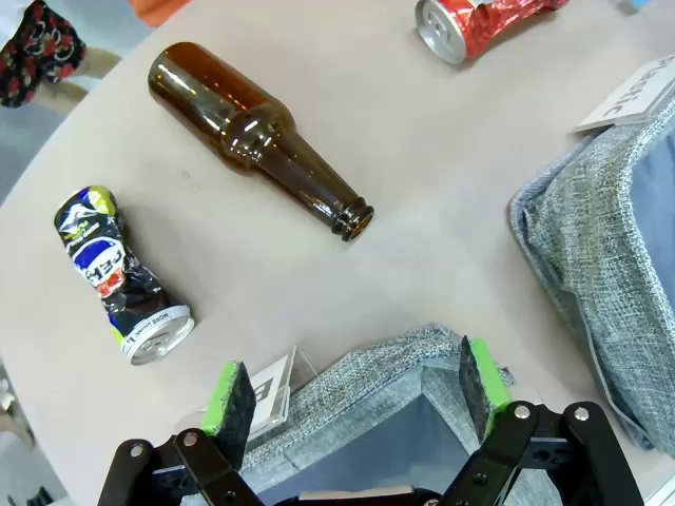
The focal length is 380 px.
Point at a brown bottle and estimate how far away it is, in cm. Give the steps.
Location: (259, 137)
Endpoints: (243, 168), (286, 108)
Size in pixels = √((286 - 243)² + (168 - 108)²) = 74 px
Real size ≈ 4.6 cm
Depth = focal length · real size / size in pixels = 380 · 4.6 / 74 = 23.6 cm
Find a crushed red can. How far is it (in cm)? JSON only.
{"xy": [480, 24], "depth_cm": 20.6}
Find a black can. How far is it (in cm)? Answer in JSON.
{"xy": [119, 277], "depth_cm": 22.3}
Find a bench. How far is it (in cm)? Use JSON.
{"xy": [442, 190], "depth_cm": 24.2}
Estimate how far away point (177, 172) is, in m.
0.27
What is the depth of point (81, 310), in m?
0.28
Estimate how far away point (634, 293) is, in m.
0.12
